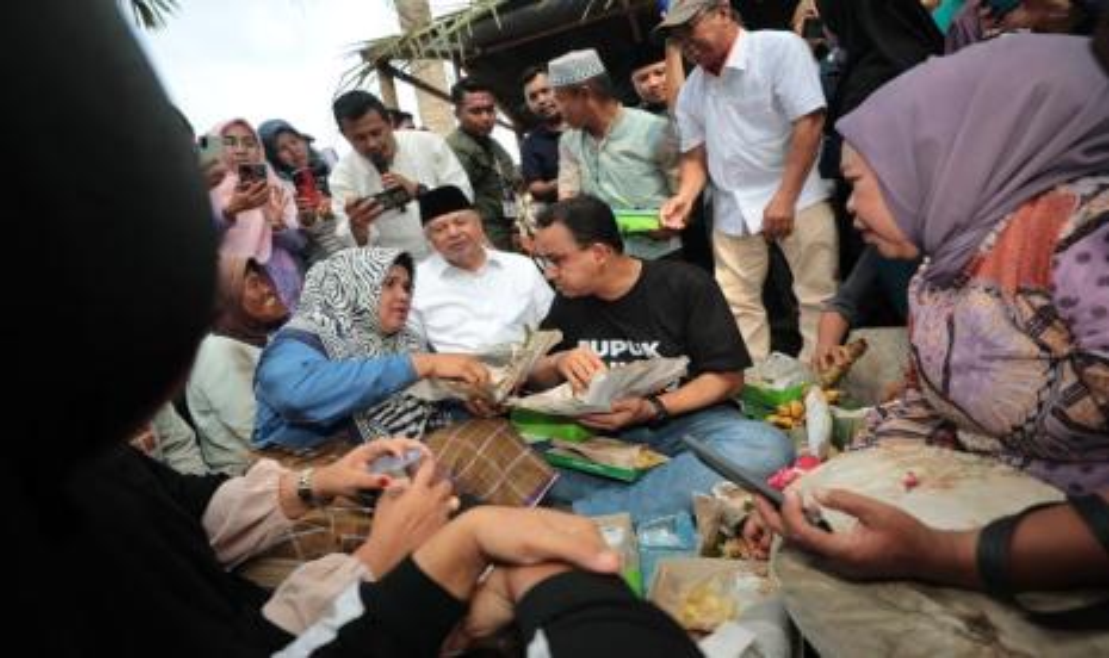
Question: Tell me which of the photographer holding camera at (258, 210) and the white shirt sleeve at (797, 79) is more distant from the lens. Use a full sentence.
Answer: When the photographer holding camera at (258, 210) and the white shirt sleeve at (797, 79) are compared by camera distance, the farther is the photographer holding camera.

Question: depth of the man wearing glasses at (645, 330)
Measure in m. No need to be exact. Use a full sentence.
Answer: The man wearing glasses at (645, 330) sits 2.64 m from the camera.

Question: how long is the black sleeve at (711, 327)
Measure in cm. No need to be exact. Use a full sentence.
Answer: End to end, the black sleeve at (711, 327) spans about 30 cm.

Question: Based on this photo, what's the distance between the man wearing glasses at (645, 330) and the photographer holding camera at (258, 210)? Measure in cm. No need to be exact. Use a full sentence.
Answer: Going straight from the man wearing glasses at (645, 330) to the photographer holding camera at (258, 210) covers 170 cm.

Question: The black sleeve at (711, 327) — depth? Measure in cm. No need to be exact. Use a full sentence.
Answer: Along the camera's viewing axis, the black sleeve at (711, 327) is 257 cm out.

